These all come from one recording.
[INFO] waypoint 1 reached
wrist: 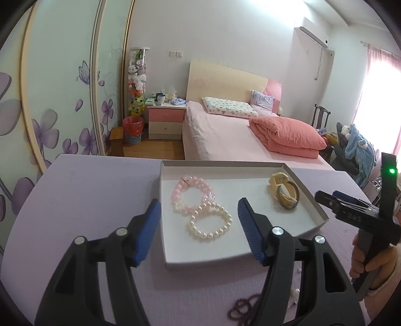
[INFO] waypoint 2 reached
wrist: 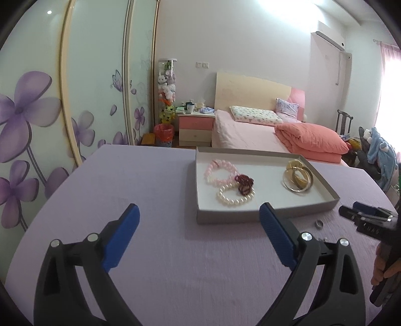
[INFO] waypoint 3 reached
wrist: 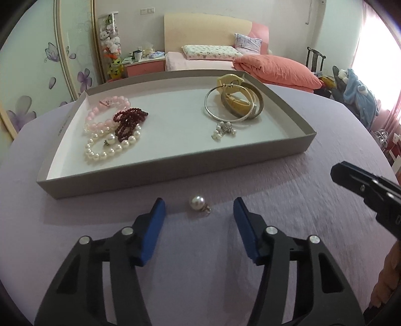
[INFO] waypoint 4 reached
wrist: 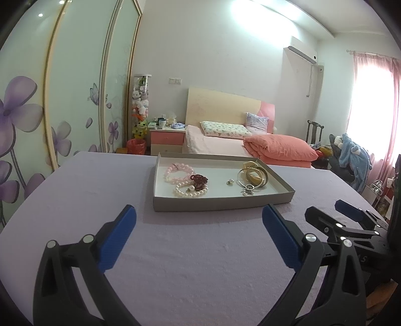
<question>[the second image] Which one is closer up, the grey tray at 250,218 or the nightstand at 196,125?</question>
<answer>grey tray</answer>
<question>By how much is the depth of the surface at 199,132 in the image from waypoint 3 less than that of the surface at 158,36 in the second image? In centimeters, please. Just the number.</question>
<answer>135.9</answer>
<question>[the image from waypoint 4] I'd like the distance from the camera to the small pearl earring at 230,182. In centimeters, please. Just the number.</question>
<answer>38.8</answer>
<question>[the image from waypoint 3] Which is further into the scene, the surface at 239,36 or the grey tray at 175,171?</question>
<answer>surface at 239,36</answer>
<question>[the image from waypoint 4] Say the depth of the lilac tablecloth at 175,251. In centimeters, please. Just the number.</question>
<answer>19.8</answer>
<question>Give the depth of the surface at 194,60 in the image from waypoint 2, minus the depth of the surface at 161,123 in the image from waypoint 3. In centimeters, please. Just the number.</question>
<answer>157.7</answer>
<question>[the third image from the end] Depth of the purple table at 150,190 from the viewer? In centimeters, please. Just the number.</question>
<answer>28.9</answer>
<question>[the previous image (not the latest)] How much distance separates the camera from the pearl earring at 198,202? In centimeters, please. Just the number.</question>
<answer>12.0</answer>
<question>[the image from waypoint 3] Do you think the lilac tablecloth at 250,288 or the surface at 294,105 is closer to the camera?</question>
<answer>lilac tablecloth at 250,288</answer>
